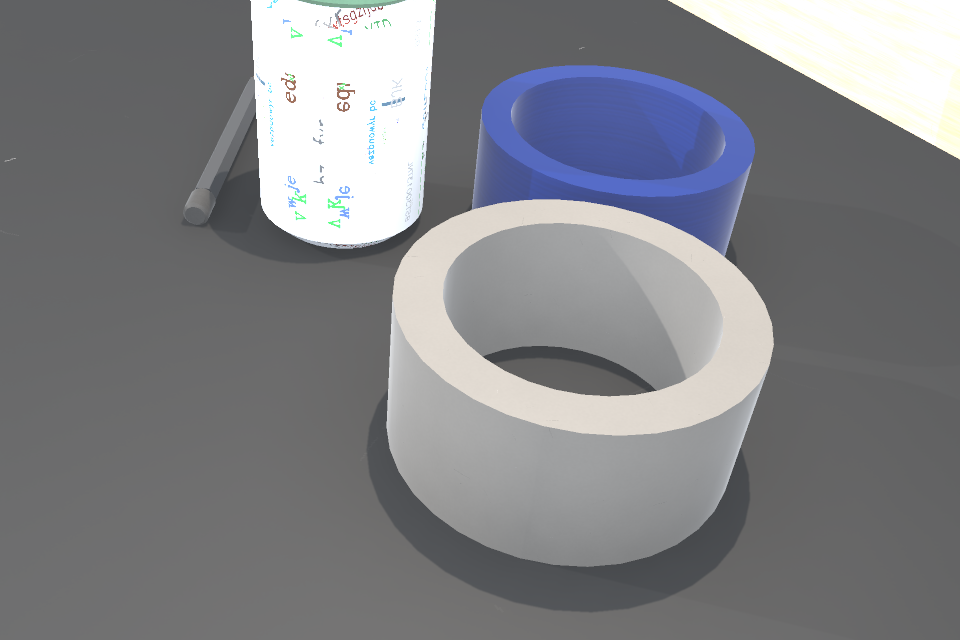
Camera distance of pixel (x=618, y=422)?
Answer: Close to 238 mm.
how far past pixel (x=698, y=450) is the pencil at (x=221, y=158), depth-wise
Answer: I'd say 144 mm.
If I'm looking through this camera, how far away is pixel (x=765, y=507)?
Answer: Approximately 286 mm.
